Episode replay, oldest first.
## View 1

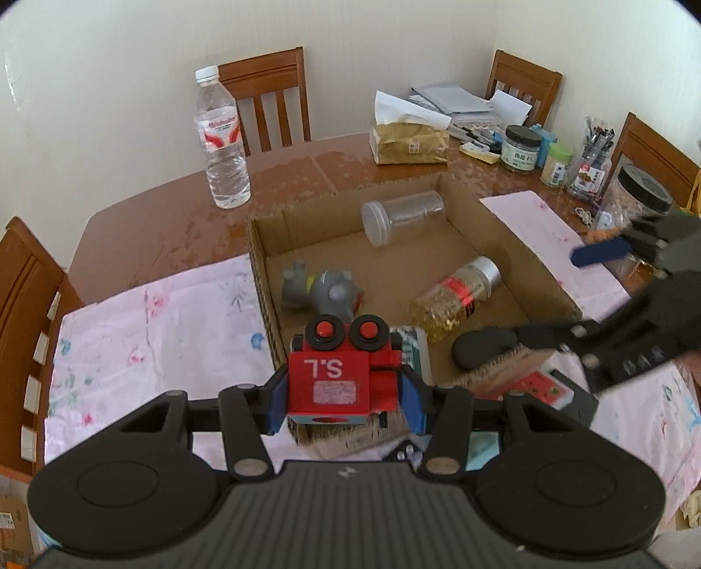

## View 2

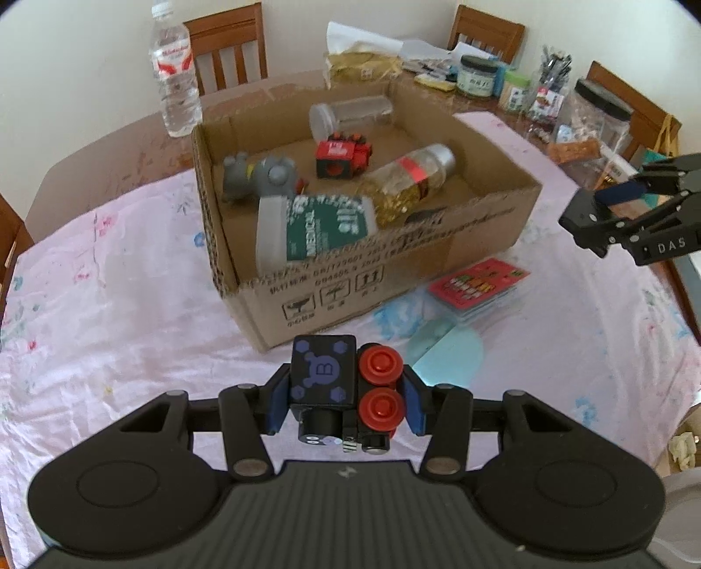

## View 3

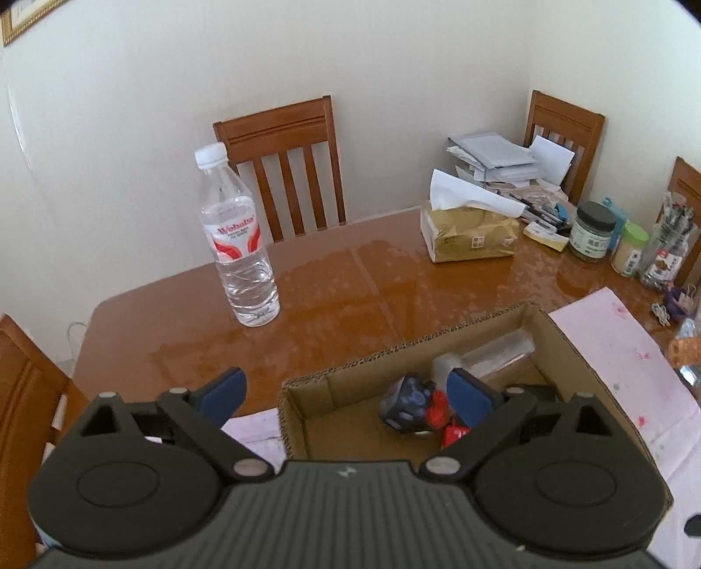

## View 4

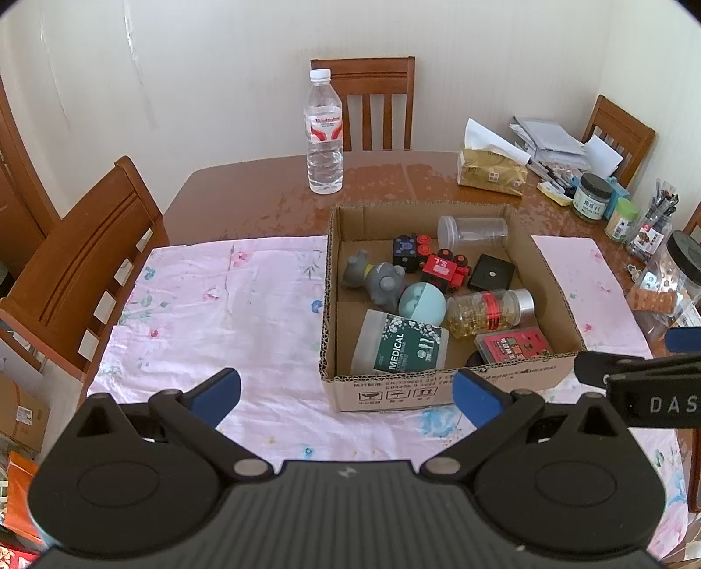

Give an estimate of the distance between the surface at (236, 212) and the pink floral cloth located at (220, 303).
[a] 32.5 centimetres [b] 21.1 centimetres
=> [b] 21.1 centimetres
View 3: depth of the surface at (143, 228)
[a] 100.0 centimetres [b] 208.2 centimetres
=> [a] 100.0 centimetres
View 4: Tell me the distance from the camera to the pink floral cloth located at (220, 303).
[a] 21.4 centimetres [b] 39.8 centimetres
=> [b] 39.8 centimetres
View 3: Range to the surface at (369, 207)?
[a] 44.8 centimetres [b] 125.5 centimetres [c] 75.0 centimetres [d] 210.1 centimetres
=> [b] 125.5 centimetres
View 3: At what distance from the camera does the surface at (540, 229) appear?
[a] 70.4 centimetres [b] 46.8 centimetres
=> [b] 46.8 centimetres
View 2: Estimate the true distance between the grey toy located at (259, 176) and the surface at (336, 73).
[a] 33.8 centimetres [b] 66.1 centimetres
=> [a] 33.8 centimetres
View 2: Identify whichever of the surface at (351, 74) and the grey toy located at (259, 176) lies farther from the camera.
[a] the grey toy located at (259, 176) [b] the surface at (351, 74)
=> [b] the surface at (351, 74)
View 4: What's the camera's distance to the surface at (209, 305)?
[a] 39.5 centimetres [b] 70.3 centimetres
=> [a] 39.5 centimetres
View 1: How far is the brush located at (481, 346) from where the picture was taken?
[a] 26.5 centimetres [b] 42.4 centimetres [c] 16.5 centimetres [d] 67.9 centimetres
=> [a] 26.5 centimetres
